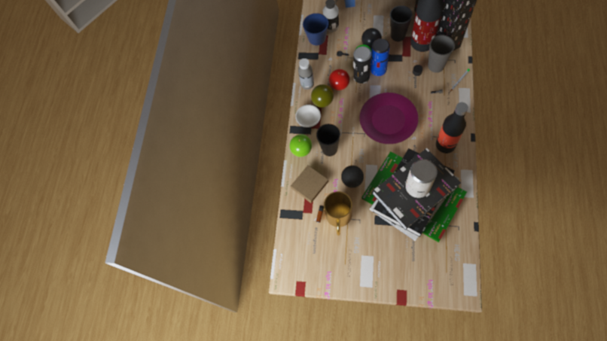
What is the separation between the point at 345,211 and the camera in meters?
1.39

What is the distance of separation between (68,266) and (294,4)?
5.899ft

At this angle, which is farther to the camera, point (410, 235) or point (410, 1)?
point (410, 1)

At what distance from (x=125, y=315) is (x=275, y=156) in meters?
1.00

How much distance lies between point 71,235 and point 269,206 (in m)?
0.97

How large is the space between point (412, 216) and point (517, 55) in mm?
1558

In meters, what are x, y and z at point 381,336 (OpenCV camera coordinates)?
(0.327, 0.697, 2.008)

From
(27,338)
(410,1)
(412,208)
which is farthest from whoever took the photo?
(27,338)

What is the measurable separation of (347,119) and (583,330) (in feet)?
4.45

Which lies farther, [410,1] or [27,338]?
[27,338]

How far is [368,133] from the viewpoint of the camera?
1465mm

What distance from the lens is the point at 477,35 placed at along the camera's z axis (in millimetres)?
2498

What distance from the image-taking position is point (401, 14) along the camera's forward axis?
1.54 m

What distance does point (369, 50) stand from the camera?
4.701 feet

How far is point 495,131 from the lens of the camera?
7.524ft

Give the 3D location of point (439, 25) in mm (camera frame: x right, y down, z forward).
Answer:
(429, -459, 1510)

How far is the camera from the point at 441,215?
4.438ft

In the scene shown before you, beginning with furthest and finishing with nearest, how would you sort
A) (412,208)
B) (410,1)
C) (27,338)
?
(27,338), (410,1), (412,208)

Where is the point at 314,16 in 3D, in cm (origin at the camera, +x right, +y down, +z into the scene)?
(3.6, -51.1, 157.9)

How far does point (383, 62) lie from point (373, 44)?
6.9cm

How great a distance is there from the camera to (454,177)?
51.98 inches

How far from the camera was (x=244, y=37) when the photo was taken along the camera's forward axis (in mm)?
1959
